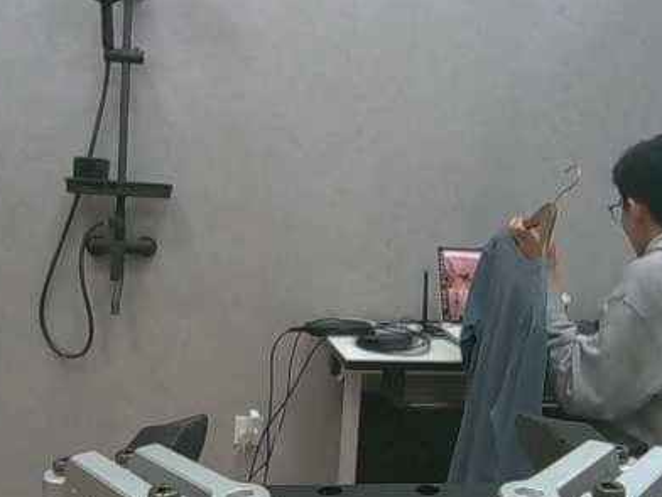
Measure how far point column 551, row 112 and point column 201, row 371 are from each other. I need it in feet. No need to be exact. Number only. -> 5
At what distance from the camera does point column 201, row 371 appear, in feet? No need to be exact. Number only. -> 7
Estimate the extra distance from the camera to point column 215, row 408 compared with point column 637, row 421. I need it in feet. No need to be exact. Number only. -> 3
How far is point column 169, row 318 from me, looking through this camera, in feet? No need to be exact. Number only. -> 7
